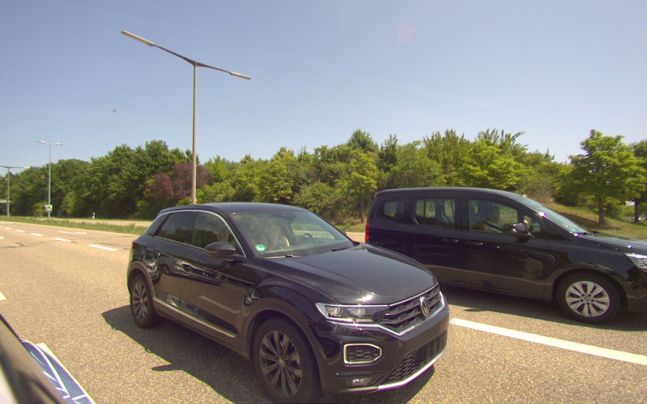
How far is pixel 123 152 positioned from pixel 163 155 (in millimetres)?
18498

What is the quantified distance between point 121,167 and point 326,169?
163 ft

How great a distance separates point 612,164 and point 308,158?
2864 centimetres

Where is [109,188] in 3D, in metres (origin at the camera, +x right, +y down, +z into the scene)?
(-37.26, -2.12, 60.00)

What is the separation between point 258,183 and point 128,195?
36.3m

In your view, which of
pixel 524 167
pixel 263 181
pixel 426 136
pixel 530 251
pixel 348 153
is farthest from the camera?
pixel 263 181

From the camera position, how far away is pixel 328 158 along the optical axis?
1430 inches

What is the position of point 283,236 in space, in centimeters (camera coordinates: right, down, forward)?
(-46, 45, 438)

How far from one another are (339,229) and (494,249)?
101 inches

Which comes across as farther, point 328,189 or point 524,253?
point 328,189

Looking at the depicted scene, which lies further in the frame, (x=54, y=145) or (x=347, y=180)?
(x=54, y=145)

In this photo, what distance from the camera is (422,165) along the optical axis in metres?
29.3

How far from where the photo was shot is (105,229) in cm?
2363

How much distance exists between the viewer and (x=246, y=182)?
3804 centimetres

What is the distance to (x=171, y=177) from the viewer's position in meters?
49.5

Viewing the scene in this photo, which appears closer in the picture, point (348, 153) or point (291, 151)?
point (348, 153)

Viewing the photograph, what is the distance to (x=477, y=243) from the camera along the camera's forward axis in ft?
16.7

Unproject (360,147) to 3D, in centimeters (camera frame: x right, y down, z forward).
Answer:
(498, -619, 4001)

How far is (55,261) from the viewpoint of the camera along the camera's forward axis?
965 centimetres

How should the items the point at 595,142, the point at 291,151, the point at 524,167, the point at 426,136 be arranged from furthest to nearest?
the point at 291,151
the point at 426,136
the point at 524,167
the point at 595,142

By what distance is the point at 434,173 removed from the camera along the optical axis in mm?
29074

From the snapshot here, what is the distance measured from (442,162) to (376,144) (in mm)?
10477

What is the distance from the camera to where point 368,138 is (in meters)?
40.7
